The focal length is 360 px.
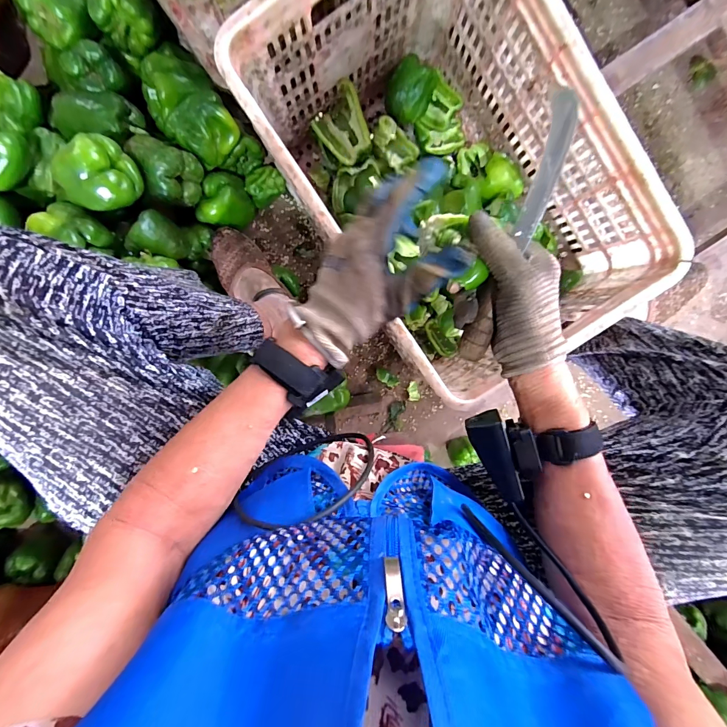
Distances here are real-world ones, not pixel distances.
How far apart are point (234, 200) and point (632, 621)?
0.701 metres

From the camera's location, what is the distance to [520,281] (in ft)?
0.857

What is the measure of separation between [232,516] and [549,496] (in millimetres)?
256

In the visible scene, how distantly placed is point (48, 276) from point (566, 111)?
1.342 feet

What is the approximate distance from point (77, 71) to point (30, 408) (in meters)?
0.556

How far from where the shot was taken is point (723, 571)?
0.268 meters

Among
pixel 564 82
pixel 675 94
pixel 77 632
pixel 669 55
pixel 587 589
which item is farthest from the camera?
pixel 675 94

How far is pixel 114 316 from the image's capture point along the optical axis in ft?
1.074

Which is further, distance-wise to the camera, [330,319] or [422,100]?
[422,100]

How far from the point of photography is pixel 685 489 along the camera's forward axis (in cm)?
28.1

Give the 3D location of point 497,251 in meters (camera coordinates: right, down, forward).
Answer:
(0.100, -0.084, 0.267)

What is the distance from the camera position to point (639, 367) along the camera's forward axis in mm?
416

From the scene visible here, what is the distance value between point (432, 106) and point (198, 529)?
28.47 inches

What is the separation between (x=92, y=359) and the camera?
286 mm

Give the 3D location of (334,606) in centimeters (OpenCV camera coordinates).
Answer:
(-1.4, 11.5, 17.0)

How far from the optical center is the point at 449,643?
0.509 ft

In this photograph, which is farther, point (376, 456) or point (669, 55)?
point (669, 55)

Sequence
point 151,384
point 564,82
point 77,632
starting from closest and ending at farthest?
1. point 77,632
2. point 151,384
3. point 564,82

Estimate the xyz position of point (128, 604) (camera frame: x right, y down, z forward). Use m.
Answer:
(-0.130, 0.133, 0.199)

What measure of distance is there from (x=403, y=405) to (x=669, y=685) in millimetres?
542

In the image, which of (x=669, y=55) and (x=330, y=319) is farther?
(x=669, y=55)

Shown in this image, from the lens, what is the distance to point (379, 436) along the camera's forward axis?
18.04 inches

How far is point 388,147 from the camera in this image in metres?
0.634
